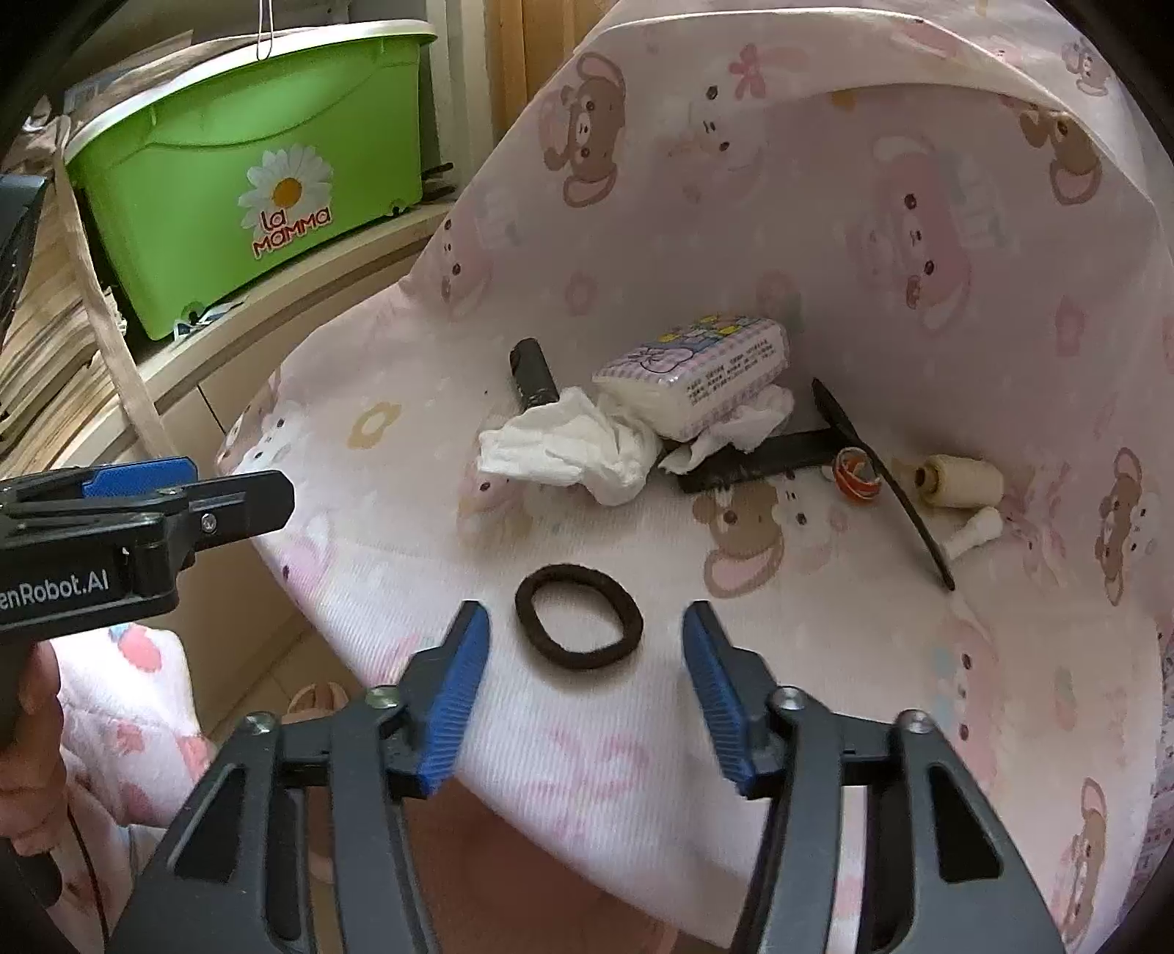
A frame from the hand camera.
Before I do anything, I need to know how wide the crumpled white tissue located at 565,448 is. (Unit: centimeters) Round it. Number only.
6
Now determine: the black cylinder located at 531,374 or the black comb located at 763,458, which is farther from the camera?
black cylinder
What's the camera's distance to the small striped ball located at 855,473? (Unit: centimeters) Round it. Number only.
17
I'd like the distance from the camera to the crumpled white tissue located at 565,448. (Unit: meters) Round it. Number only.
0.16
